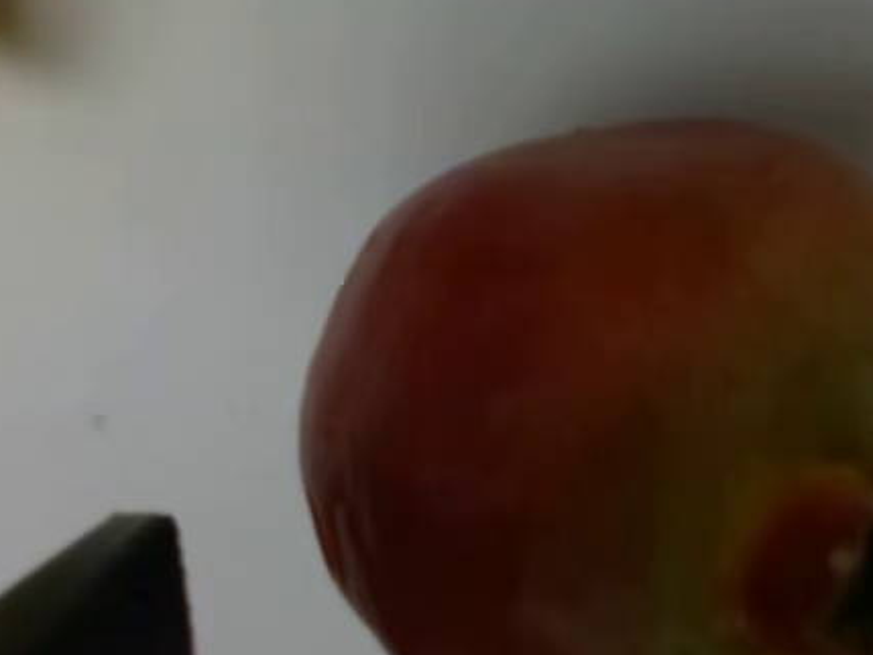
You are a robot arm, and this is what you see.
The sideways and vertical offset from the gripper's axis to the pomegranate at pixel (646, 415) is 0.0 inches left and 0.8 inches up.
The distance from the camera to the pomegranate at pixel (646, 415) is 4.3 inches.
